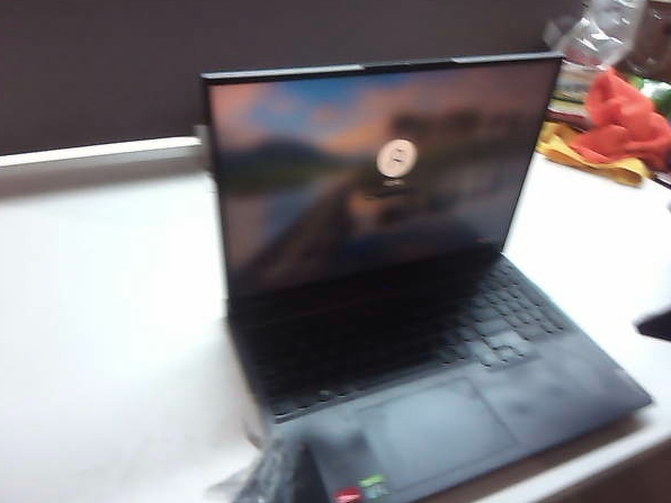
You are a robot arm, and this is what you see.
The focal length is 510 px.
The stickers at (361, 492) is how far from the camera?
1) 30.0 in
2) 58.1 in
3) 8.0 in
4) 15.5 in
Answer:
4) 15.5 in
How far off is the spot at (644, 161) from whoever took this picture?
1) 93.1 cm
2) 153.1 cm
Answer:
1) 93.1 cm
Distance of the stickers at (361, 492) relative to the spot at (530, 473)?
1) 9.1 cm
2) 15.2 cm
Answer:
2) 15.2 cm
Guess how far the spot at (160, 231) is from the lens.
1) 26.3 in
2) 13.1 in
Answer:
1) 26.3 in
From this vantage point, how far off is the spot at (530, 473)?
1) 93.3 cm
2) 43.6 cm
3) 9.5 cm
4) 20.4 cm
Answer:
2) 43.6 cm
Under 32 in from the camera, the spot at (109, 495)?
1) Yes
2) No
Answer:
1) Yes
